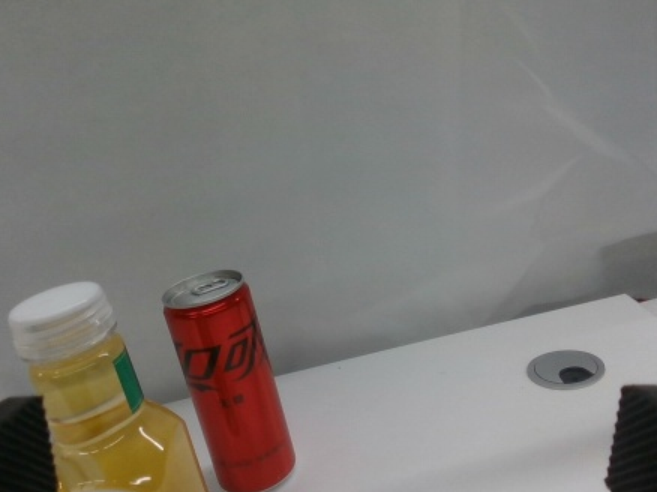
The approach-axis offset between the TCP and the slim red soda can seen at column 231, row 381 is 27.6 cm.
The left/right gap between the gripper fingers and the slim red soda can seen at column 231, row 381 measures 5.7 cm left.
